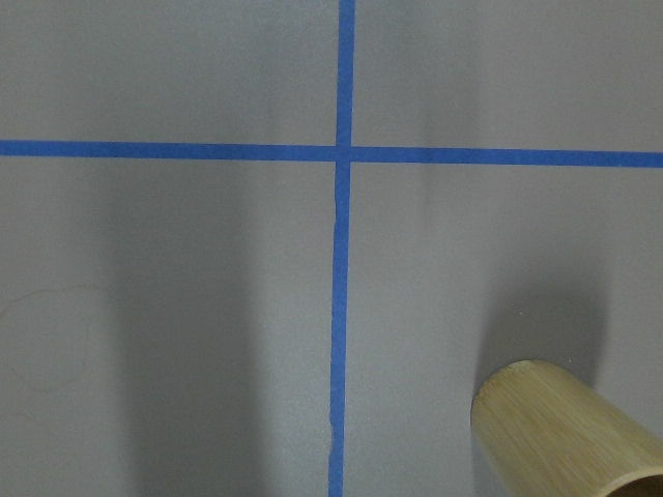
In camera coordinates, the spot at pixel (108, 175) has a depth of 30.6 centimetres.
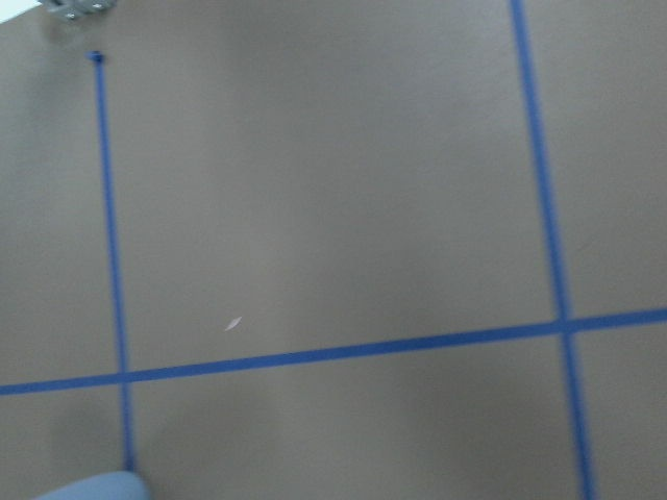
In camera coordinates, the spot at pixel (55, 167) has a depth of 49.4 centimetres.
